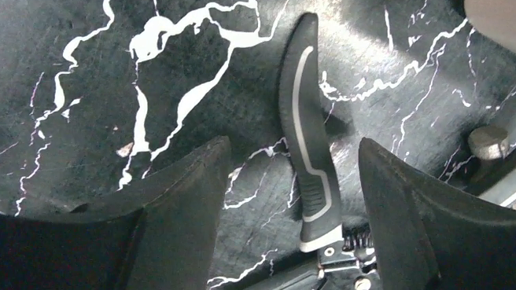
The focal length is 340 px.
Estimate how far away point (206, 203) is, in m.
0.117
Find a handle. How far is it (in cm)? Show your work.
Pixel: (302, 122)
Endpoints: (294, 31), (321, 247)
Apparent size = √((321 - 294)² + (247 - 31)²) = 218 px
Actual size ≈ 9.7 cm
Depth = focal length · actual size / apparent size = 340 · 9.7 / 218 = 15.1 cm
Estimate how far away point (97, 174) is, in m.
0.145
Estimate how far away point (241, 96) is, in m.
0.145
